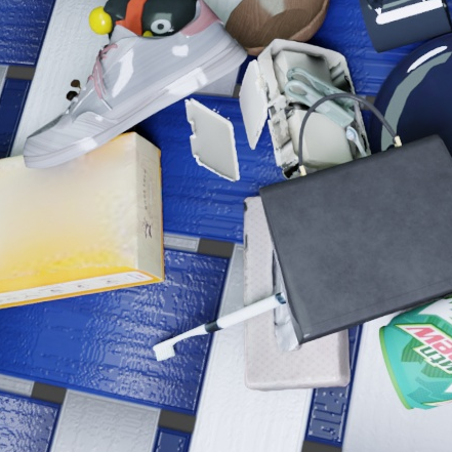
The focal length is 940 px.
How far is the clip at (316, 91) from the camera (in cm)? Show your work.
Edges: (287, 80), (354, 114)
Physical span across the view ≈ 7.1 cm
Span in the image = sqrt((354 - 287)^2 + (114 - 80)^2) = 75 px
Depth = focal length * physical span / span in the image = 940 * 7.1 / 75 = 89.0 cm
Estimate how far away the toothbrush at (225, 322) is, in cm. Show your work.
Edges: (154, 355), (285, 296)
Physical span across the view ≈ 13.2 cm
Span in the image = sqrt((285 - 154)^2 + (355 - 296)^2) = 144 px
Depth = focal length * physical span / span in the image = 940 * 13.2 / 144 = 86.2 cm
